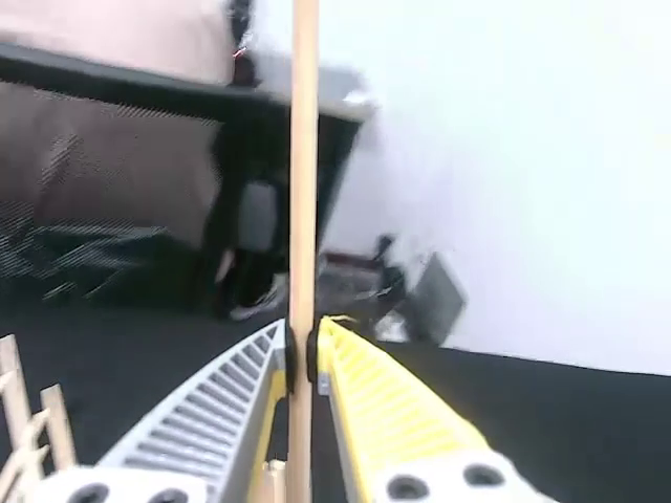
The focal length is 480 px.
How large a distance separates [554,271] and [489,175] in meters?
0.420

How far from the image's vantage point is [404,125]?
188.8 centimetres

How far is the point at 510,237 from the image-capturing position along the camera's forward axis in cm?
131.7

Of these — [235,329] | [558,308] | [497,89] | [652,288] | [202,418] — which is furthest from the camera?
[497,89]

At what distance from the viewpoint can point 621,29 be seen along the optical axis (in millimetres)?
1029

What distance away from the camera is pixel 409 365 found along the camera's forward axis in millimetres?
553

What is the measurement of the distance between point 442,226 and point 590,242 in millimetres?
682

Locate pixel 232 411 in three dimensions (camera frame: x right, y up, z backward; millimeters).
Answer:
(-18, -32, -92)

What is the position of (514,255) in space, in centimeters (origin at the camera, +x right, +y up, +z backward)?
(51.4, -2.7, -129.2)

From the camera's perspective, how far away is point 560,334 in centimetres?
109.2

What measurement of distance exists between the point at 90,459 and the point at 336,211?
178.5 centimetres

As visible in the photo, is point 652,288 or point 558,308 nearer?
point 652,288

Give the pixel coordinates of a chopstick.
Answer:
(303,189)

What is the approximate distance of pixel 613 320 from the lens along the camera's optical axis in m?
0.957

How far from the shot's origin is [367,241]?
2.157 metres

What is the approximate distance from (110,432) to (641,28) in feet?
3.870

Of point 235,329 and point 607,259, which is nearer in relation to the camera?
point 235,329

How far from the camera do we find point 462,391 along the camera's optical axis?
1.774 ft
